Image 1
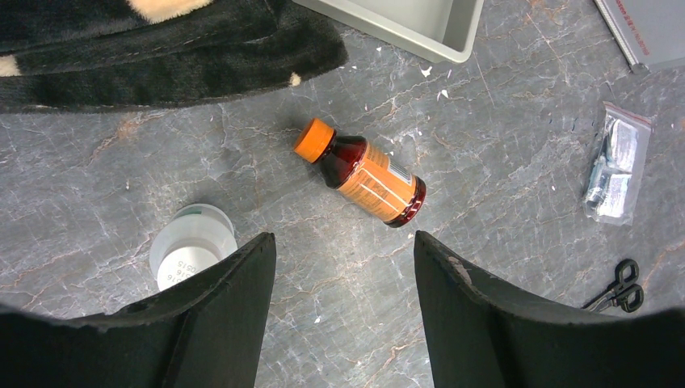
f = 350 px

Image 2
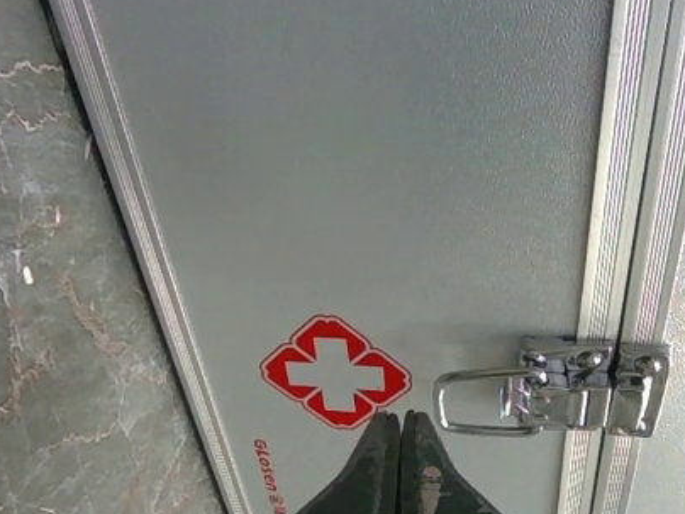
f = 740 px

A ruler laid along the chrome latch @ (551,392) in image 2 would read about 5.7 centimetres.
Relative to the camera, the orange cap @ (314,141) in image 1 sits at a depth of 23.6 centimetres.
